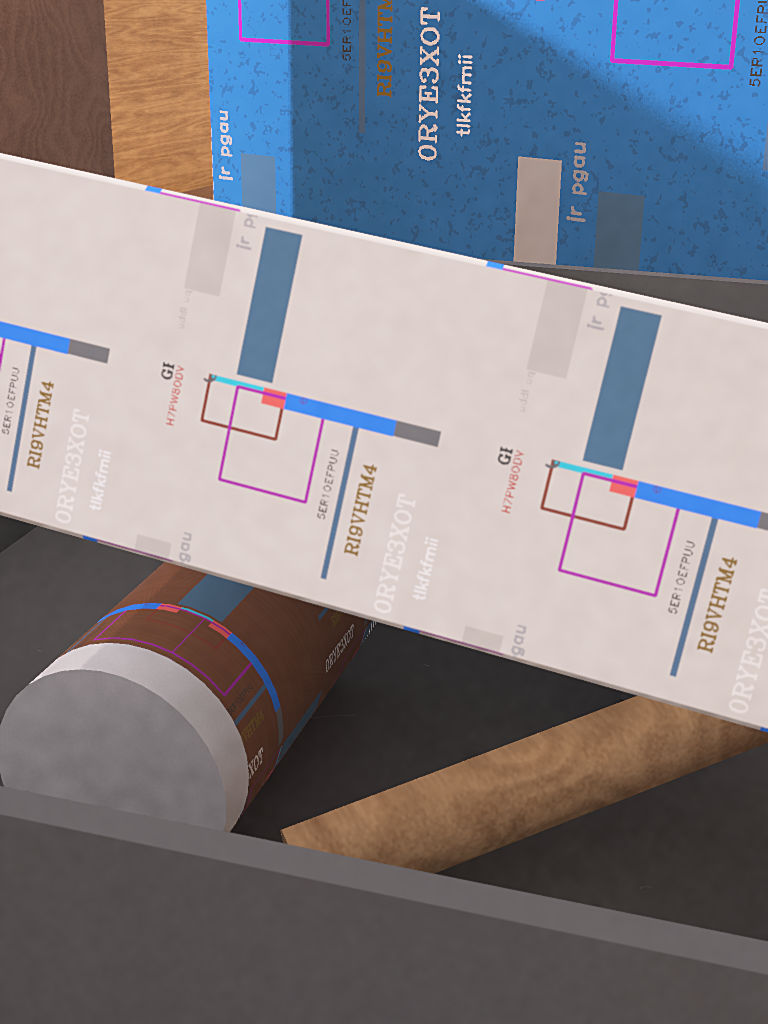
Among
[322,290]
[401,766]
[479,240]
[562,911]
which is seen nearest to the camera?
[562,911]

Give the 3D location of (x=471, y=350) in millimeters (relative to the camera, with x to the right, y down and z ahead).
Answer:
(13, -24, 206)

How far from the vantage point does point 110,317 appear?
21.9 centimetres

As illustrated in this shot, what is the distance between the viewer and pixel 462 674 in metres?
0.487

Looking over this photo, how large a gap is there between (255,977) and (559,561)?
76 mm

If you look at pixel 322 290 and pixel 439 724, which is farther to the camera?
pixel 439 724

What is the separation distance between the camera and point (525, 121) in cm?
81.9

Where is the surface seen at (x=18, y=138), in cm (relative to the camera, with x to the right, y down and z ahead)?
(-20.3, -20.8, 77.3)

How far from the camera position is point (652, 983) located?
0.602 ft

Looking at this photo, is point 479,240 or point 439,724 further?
point 479,240

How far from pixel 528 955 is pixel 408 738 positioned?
0.855 feet

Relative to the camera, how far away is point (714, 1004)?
0.596 ft

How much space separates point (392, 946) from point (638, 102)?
26.28 inches

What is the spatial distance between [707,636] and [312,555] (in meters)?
0.061

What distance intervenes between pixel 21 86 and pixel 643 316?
25.56 inches

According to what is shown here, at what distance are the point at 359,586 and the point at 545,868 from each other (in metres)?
0.199

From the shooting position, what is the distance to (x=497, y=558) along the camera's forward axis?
0.209 m

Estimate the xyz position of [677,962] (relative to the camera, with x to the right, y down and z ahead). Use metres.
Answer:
(0.038, 0.059, 0.181)

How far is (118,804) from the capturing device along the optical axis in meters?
0.366

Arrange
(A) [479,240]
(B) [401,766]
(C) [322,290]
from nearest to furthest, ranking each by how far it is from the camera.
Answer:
(C) [322,290]
(B) [401,766]
(A) [479,240]

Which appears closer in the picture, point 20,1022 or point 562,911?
point 562,911

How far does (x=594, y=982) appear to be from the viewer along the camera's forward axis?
18.6 cm

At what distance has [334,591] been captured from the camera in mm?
216
